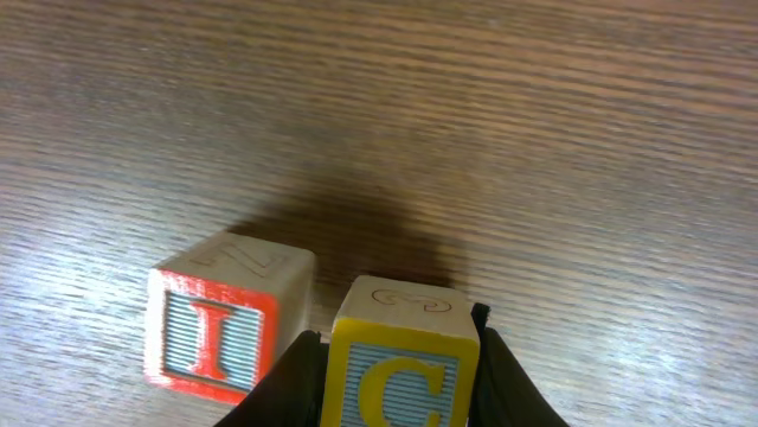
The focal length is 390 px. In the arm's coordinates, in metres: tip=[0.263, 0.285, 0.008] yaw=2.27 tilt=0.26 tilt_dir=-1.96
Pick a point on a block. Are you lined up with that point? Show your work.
Block: pixel (404, 349)
Spot straight below the gripper: (375, 353)
Gap right in the picture ≈ 0.008 m
Gap up in the picture ≈ 0.013 m
Picture right, in the arm's axes = (cos(yaw), sin(yaw)) = (cos(2.27), sin(2.27)) = (-0.644, 0.765)
Picture up, in the arm's axes = (-sin(yaw), cos(yaw)) = (-0.765, -0.644)
Move = gap right * picture right + gap up * picture up = 0.008 * (-0.644, 0.765) + 0.013 * (-0.765, -0.644) = (-0.015, -0.002) m
Target = tip + move = (0.263, 0.285) + (-0.015, -0.002) = (0.248, 0.283) m
Distance to move = sqrt((-0.015)^2 + (-0.002)^2) = 0.015 m
Lined up (within 0.02 m)? 0.015 < 0.02, so yes
